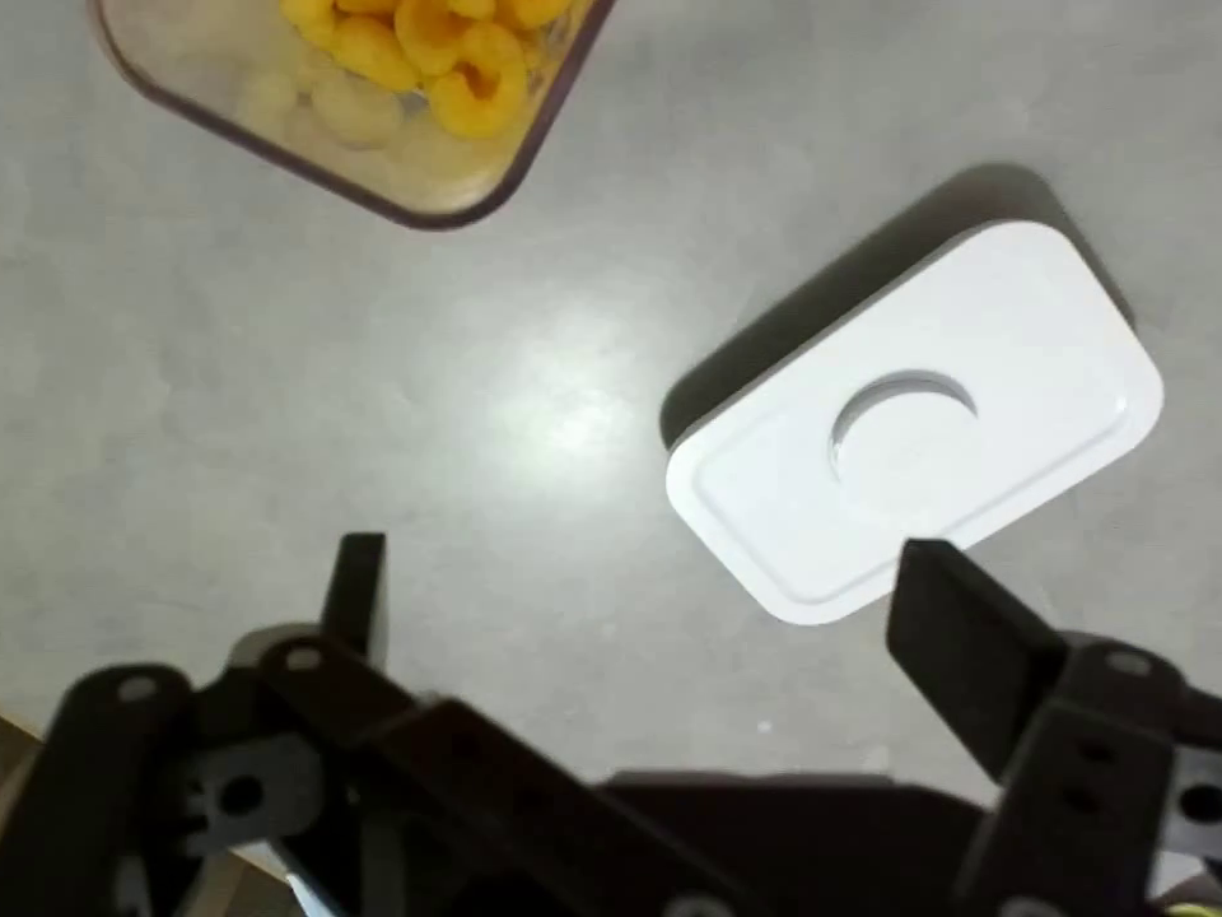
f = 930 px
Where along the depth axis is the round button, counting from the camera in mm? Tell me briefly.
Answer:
348 millimeters or so.
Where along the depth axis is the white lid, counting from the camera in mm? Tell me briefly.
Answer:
353 millimeters or so.
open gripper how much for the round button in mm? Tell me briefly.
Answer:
Around 56 millimeters across.
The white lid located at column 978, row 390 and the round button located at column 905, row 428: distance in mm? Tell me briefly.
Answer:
About 33 millimeters apart.
